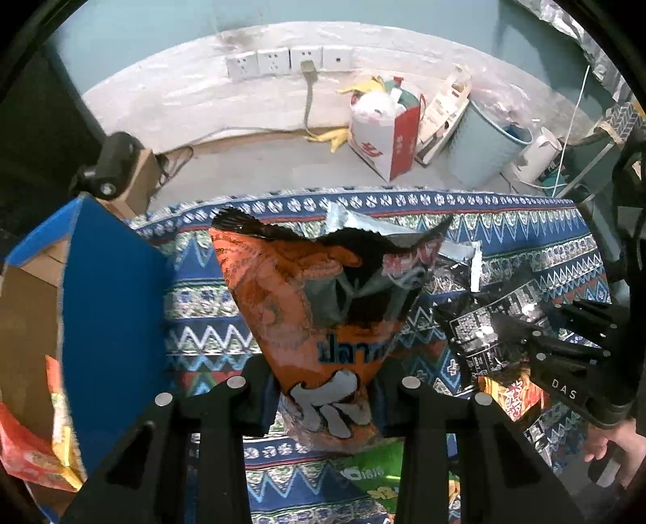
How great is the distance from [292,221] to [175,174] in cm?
74.2

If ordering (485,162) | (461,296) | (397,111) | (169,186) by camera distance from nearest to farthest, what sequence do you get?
(461,296) → (397,111) → (485,162) → (169,186)

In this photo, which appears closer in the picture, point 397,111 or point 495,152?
point 397,111

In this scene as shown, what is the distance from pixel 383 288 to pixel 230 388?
0.059 meters

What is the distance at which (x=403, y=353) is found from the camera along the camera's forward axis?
0.199 m

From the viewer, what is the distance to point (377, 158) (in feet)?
2.001

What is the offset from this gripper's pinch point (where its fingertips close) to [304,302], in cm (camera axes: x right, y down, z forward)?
(-0.5, -2.6, -6.2)

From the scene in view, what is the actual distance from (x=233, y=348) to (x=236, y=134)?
772 millimetres

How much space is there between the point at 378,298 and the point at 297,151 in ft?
2.536

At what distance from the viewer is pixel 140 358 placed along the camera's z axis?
0.444 ft

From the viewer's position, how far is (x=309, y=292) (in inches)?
2.68

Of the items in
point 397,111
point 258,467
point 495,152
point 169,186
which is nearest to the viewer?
point 258,467

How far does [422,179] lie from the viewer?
710 mm

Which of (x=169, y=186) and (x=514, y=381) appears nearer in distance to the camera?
(x=514, y=381)

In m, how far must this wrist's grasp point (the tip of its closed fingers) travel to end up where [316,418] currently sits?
0.050

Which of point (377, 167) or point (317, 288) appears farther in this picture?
point (377, 167)

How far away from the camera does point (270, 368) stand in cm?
8.6

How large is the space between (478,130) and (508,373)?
2.203ft

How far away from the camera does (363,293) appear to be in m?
0.066

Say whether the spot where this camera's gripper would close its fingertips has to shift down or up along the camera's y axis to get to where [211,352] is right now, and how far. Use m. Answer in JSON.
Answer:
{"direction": "down", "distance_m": 0.028}

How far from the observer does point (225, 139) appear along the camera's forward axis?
71.8cm

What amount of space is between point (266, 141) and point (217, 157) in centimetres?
17.5

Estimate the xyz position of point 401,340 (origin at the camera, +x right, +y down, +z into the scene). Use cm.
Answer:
(6.9, 6.0, 20.2)

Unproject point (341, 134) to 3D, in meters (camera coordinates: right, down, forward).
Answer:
(0.066, -0.452, 0.724)

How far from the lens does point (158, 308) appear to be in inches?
6.87

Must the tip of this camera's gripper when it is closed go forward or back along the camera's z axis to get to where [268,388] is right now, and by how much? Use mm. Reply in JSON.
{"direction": "back", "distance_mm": 53}

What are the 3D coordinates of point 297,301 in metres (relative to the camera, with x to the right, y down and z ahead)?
(-0.007, 0.008, 0.069)
